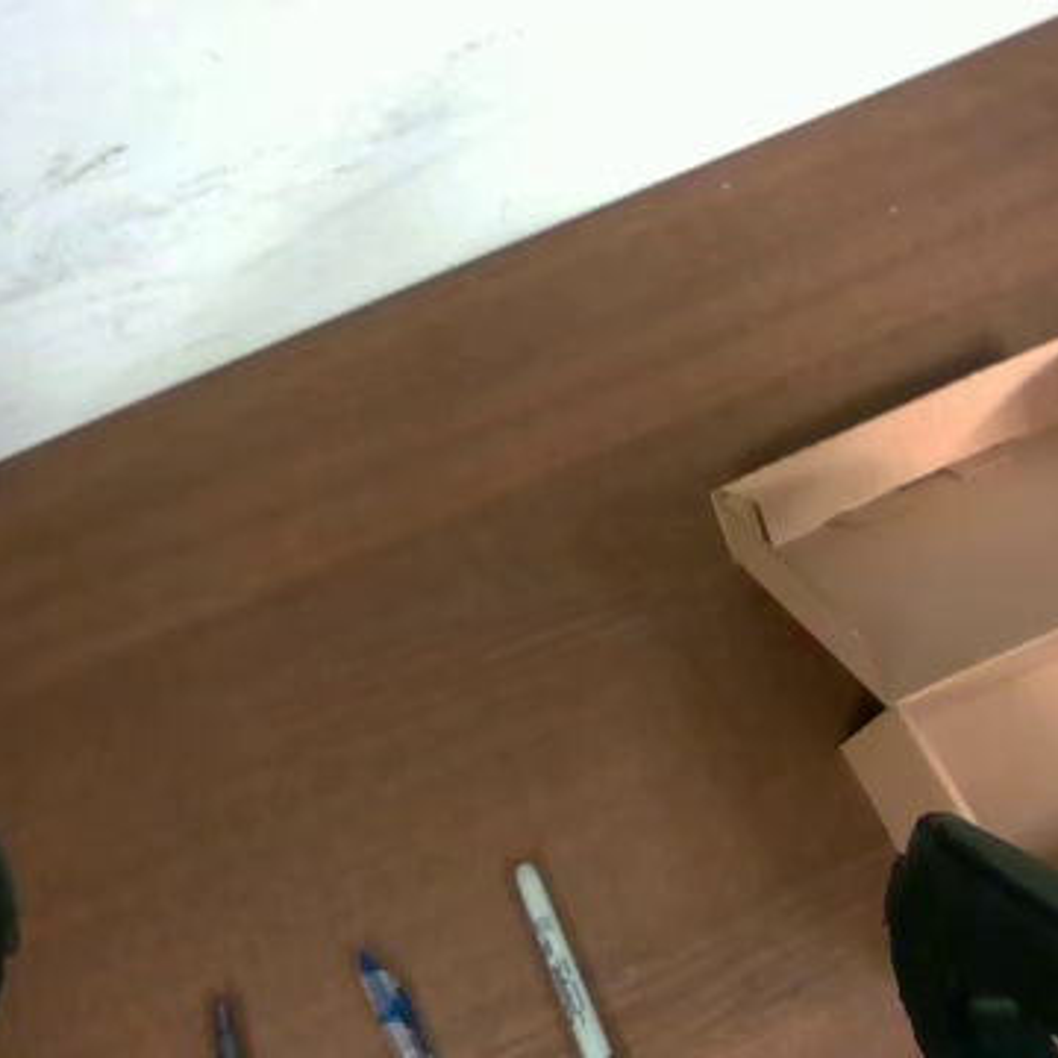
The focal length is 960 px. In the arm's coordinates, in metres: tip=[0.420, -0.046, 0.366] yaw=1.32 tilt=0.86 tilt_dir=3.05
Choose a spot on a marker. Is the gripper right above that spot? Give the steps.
Marker: pixel (571, 994)
Going straight down, the gripper lands at: (606, 910)
Error right in the image ≈ -0.017 m
Error up in the image ≈ -0.035 m
Image right, in the arm's axes = (cos(yaw), sin(yaw)) = (cos(1.32), sin(1.32)) = (0.248, 0.969)
Image up, in the arm's axes = (-sin(yaw), cos(yaw)) = (-0.969, 0.248)
Move = error right · image right + error up · image up = -0.017 · (0.248, 0.969) + (-0.035) · (-0.969, 0.248) = (0.030, -0.025) m
Goal = tip + move = (0.420, -0.046) + (0.030, -0.025) = (0.450, -0.071) m
Distance to move = √(0.030² + (-0.025)²) = 0.039 m
Lined up (within 0.02 m)? 0.039 ≥ 0.02, so no
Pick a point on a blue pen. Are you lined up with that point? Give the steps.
Blue pen: pixel (389, 997)
Going straight down, the gripper lands at: (606, 910)
Error right in the image ≈ -0.101 m
Error up in the image ≈ -0.038 m
Image right, in the arm's axes = (cos(yaw), sin(yaw)) = (cos(1.32), sin(1.32)) = (0.248, 0.969)
Image up, in the arm's axes = (-sin(yaw), cos(yaw)) = (-0.969, 0.248)
Move = error right · image right + error up · image up = -0.101 · (0.248, 0.969) + (-0.038) · (-0.969, 0.248) = (0.012, -0.107) m
Goal = tip + move = (0.420, -0.046) + (0.012, -0.107) = (0.432, -0.153) m
Distance to move = √(0.012² + (-0.107)²) = 0.108 m
Lined up (within 0.02 m)? 0.108 ≥ 0.02, so no
